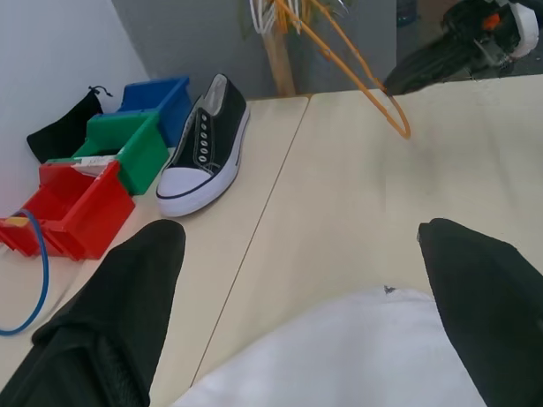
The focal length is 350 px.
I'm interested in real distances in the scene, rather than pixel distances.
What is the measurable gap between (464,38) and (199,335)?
343 mm

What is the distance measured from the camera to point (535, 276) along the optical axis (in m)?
0.067

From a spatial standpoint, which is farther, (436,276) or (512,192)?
(512,192)

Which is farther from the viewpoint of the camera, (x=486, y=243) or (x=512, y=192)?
(x=512, y=192)

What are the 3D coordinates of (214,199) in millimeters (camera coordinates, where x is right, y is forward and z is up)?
(-76, 466, 5)

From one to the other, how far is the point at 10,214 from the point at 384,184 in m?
0.537

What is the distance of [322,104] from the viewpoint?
0.571 metres

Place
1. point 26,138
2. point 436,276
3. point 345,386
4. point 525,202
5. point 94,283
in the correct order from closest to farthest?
1. point 94,283
2. point 436,276
3. point 345,386
4. point 525,202
5. point 26,138

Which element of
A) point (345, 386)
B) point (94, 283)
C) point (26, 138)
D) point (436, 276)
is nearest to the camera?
point (94, 283)

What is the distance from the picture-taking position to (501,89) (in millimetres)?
478

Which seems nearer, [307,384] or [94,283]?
[94,283]

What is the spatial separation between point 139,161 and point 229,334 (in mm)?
297

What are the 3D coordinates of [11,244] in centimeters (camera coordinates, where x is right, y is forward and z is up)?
(-33.8, 44.8, -5.3)

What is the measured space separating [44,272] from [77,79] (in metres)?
0.387

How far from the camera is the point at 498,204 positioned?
344 mm

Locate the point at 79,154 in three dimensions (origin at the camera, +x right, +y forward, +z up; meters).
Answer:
(-0.320, 0.577, 0.082)

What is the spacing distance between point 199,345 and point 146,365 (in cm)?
26.8

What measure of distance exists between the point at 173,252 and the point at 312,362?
19.9cm

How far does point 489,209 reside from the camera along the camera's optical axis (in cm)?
34.2

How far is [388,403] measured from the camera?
0.222 m

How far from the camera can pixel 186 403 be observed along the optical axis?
0.267 m

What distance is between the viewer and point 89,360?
6.0 centimetres

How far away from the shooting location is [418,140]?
446 mm
